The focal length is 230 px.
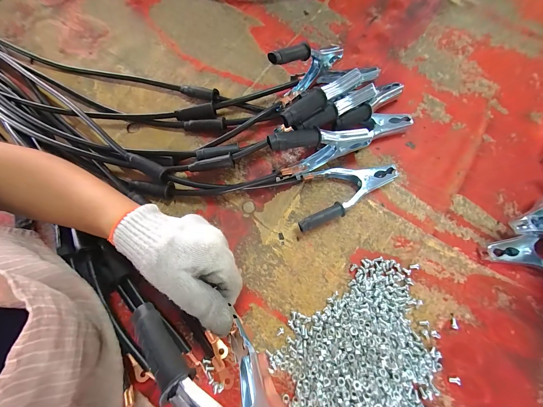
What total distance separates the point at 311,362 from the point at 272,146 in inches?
9.86

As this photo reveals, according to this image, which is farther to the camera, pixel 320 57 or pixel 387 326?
pixel 320 57

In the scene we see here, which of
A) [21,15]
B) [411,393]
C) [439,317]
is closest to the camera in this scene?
[411,393]

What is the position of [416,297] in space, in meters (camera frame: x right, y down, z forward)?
(0.181, 0.118, 0.293)

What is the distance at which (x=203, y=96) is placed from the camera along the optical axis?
1.239 ft

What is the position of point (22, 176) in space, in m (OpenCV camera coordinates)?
(-0.253, -0.028, 0.238)

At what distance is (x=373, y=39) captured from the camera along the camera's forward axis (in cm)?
41.7

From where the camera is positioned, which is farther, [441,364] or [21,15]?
[21,15]

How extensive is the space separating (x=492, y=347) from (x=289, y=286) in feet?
0.810

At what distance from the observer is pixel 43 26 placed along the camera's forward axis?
44.0 cm

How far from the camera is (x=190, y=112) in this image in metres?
0.364

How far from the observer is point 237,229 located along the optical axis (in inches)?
12.77

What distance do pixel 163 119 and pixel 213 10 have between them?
0.256 m

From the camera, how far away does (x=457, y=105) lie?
37.2cm

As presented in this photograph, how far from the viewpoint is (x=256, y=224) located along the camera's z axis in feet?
1.065

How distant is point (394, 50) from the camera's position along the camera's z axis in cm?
40.7

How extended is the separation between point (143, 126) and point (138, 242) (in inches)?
9.72

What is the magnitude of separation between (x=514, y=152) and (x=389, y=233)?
0.771ft

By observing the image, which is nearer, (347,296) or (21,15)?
(347,296)

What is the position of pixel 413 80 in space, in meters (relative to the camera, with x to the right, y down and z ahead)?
(0.236, -0.204, 0.389)

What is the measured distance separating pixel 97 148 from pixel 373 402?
0.468 metres

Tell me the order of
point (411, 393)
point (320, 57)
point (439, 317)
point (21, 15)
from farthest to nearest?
point (21, 15)
point (320, 57)
point (439, 317)
point (411, 393)

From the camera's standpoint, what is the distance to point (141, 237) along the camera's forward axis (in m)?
0.207
